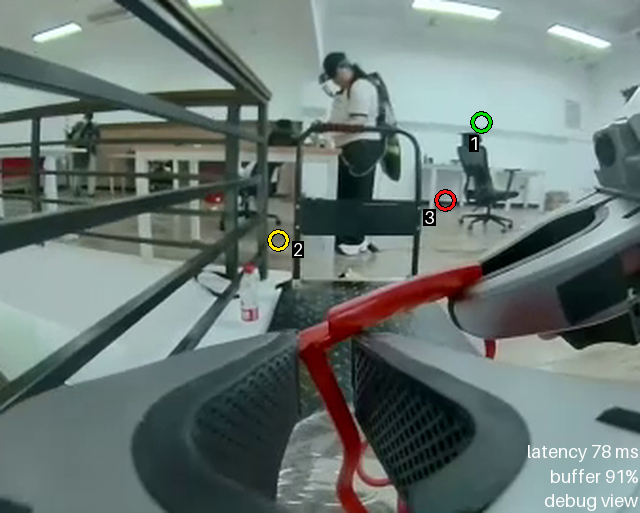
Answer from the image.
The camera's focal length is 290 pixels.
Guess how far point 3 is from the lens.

504 centimetres.

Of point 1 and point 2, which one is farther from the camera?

Point 1.

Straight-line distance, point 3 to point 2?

378 centimetres.

